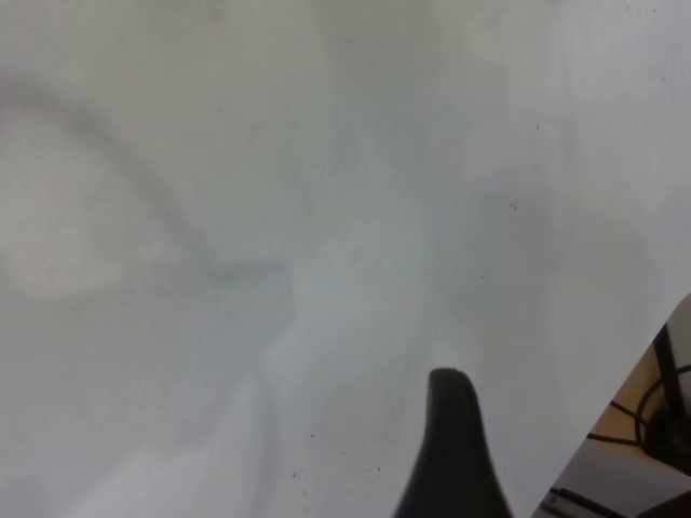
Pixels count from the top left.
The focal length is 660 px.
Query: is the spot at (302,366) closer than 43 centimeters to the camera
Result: yes
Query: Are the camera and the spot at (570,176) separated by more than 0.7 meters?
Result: no
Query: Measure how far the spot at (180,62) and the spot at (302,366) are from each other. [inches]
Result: The distance separating the spot at (180,62) and the spot at (302,366) is roughly 4.0 inches.
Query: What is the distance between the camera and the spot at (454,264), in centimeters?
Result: The spot at (454,264) is at a depth of 26.4 centimeters.
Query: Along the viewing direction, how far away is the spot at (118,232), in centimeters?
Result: The depth of the spot at (118,232) is 17.2 centimeters.
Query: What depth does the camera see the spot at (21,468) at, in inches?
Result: The spot at (21,468) appears at a camera distance of 6.5 inches.
